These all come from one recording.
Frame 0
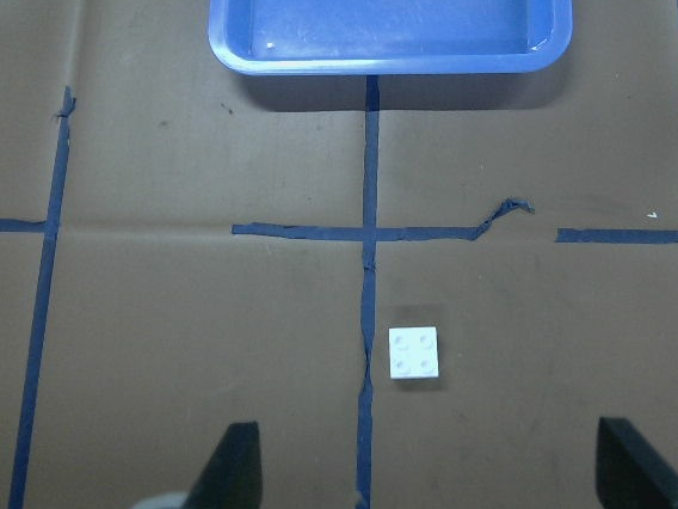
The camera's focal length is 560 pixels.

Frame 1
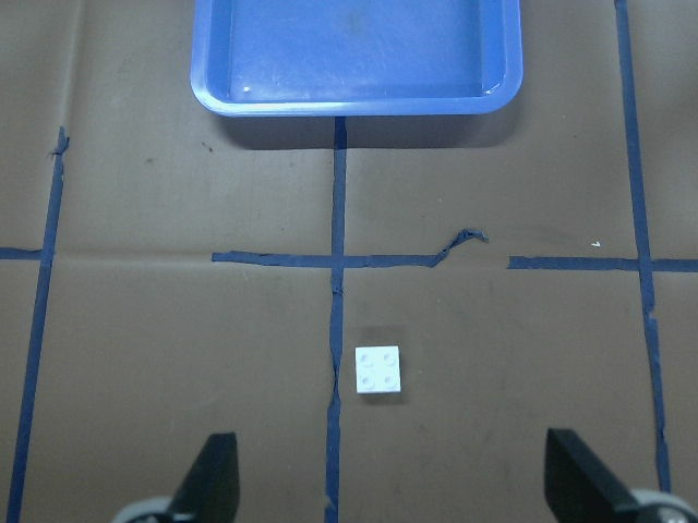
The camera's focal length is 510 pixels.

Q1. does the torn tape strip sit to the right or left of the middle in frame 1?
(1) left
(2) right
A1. (1) left

